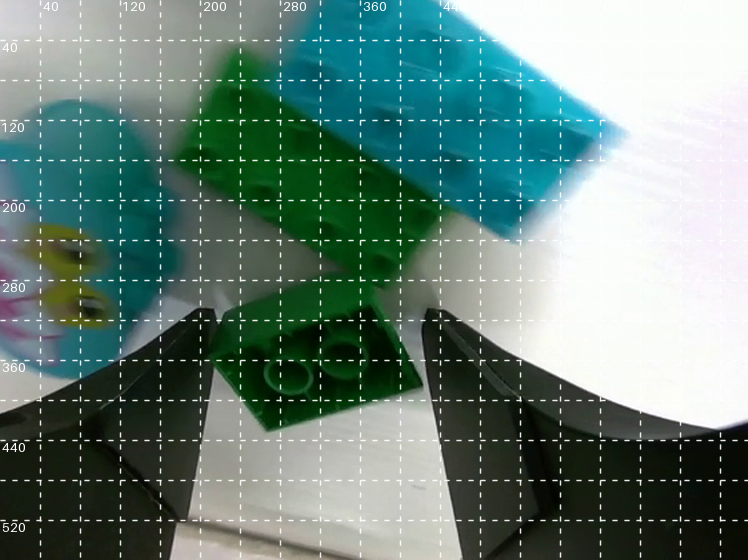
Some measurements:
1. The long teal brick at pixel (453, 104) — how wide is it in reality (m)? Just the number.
0.030
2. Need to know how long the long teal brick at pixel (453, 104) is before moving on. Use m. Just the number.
0.060
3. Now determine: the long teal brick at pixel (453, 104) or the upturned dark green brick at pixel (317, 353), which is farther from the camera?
upturned dark green brick
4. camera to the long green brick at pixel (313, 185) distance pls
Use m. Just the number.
0.121
